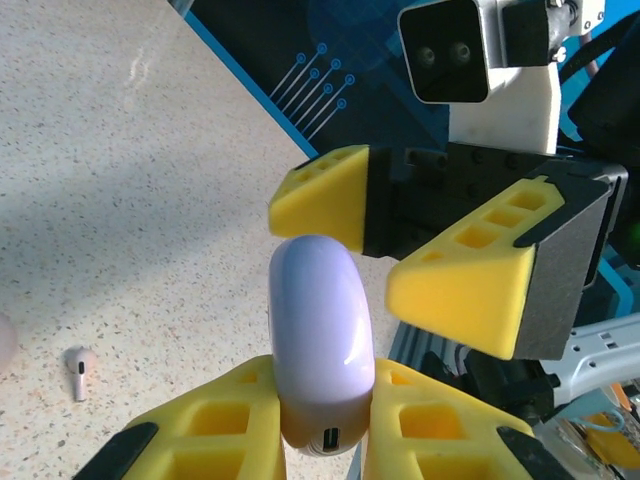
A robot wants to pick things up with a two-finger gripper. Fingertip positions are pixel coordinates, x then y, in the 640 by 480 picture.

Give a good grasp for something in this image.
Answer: [[43, 369], [108, 382]]

